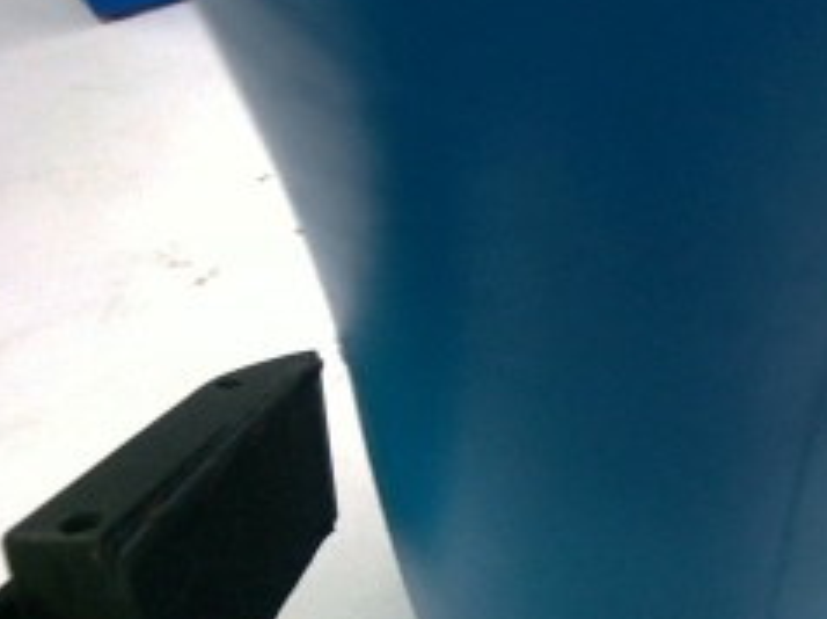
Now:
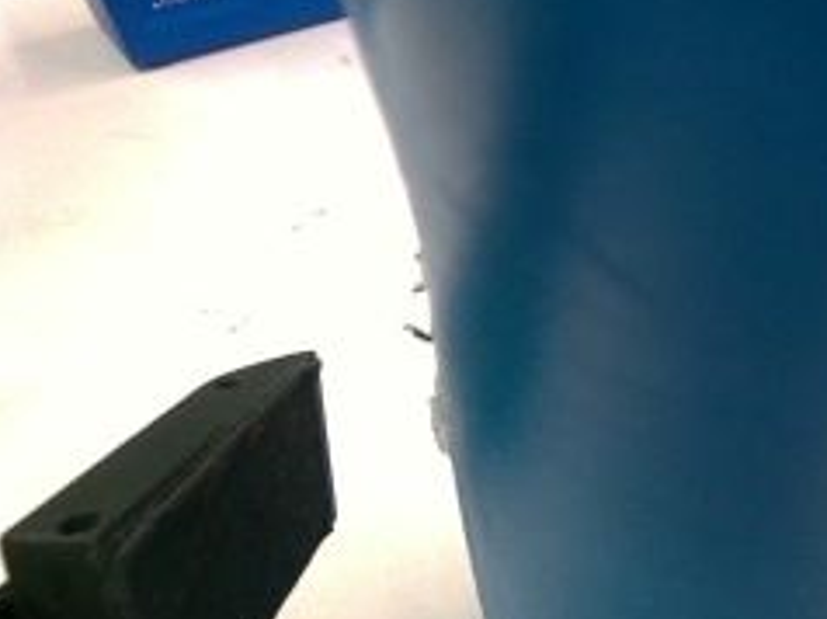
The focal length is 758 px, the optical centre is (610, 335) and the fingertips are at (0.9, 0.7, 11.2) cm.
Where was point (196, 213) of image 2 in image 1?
[163, 166]
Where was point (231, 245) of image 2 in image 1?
[199, 198]
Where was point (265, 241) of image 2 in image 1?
[234, 194]
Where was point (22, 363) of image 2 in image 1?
out of view
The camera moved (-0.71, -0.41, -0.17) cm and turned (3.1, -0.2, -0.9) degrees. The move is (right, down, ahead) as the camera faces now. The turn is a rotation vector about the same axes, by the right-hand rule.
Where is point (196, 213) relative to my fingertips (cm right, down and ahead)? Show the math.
In image 1: (163, 166)
Lens distortion: small
Without the rotation = (163, 166) rotated by (-3.1, 0.2, 0.9) degrees = (174, 202)
Disparity in x = 174 - 196 = -22 px
Pixels from centre = 174 - 610 = -436 px
Depth = (focal length · move right - pixels from centre · move ahead) / disparity = (758 · (-0.71) - (-436) · (-0.17)) / (-22) = (-538.18 - 74.12) / (-22) = -612.3 / (-22) = 27.8 cm
Right of the camera = (x - centre x) · depth / focal length = (196 - 610) · 27.8 / 758 = -15.2 cm
Down from the camera = (y - centre y) · depth / focal length = (213 - 335) · 27.8 / 758 = -4.5 cm
Offset = (right, down, depth) - fingertips = (-15.2, -4.5, 27.8) - (0.9, 0.7, 11.2) = (-16.1, -5.2, 16.6) cm
Would the fingertips close on that exact spot? no
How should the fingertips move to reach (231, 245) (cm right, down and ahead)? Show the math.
In image 1: (199, 198)
Lens distortion: small
Without the rotation = (199, 198) rotated by (-3.1, 0.2, 0.9) degrees = (208, 234)
Disparity in x = 208 - 231 = -23 px
Pixels from centre = 208 - 610 = -402 px
Depth = (focal length · move right - pixels from centre · move ahead) / disparity = (758 · (-0.71) - (-402) · (-0.17)) / (-23) = (-538.18 - 68.34) / (-23) = -606.52 / (-23) = 26.4 cm
Right of the camera ≈ -13.4 cm
Down from the camera ≈ -3.2 cm
Offset = (right, down, depth) - fingertips = (-13.4, -3.2, 26.4) - (0.9, 0.7, 11.2) = (-14.3, -3.9, 15.2) cm
Would the fingertips close on that exact spot? no
